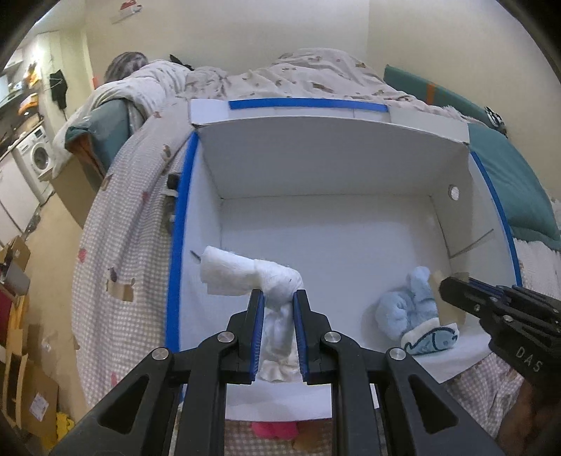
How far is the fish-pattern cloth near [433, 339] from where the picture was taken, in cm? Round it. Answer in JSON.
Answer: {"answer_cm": 15}
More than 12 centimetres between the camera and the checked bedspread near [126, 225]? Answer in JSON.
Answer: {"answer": true}
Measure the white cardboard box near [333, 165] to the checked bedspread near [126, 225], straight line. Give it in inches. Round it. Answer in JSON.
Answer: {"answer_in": 12}
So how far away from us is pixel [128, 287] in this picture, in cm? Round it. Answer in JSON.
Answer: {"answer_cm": 25}
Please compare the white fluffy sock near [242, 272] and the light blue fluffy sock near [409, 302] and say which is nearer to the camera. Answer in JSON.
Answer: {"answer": "white fluffy sock"}
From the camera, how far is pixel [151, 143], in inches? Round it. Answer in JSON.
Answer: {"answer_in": 15}
